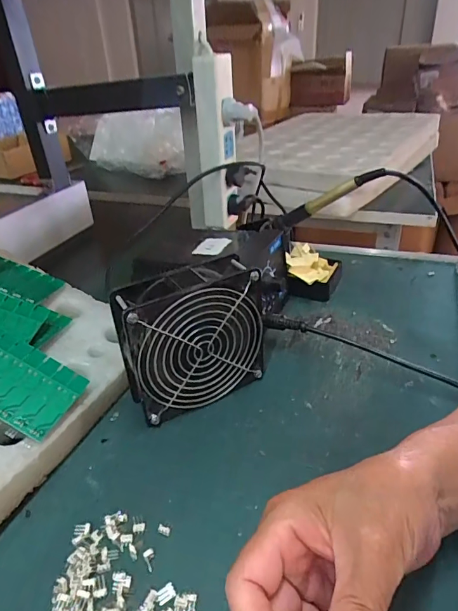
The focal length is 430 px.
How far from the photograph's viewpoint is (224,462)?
33.8 centimetres

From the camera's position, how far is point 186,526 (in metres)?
0.295

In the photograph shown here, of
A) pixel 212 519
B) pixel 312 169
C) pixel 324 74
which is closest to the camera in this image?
pixel 212 519

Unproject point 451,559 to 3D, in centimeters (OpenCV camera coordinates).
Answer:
(13.3, 15.2, 25.9)

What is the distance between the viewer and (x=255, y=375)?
0.408m

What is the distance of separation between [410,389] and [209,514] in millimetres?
215

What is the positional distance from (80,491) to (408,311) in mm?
388

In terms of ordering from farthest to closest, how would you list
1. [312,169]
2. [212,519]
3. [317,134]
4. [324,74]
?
[324,74], [317,134], [312,169], [212,519]

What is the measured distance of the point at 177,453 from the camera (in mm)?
346

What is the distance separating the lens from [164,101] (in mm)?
545

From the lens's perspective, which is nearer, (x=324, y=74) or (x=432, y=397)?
(x=432, y=397)

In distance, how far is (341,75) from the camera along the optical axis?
88.54 inches

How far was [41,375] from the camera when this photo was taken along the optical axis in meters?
0.348

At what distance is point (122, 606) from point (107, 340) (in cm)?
23.0

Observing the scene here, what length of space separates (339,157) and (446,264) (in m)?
0.319

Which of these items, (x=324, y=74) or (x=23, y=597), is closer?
(x=23, y=597)

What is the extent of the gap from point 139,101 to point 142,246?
0.205 meters

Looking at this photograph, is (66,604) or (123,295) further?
(123,295)

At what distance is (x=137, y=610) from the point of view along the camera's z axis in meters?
0.249

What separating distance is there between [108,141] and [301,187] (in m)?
0.648

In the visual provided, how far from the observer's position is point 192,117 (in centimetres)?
56.0

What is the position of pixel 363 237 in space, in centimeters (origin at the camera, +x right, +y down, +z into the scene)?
(26.0, -13.2, 83.8)

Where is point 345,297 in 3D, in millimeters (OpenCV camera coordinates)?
(143, -10, 531)
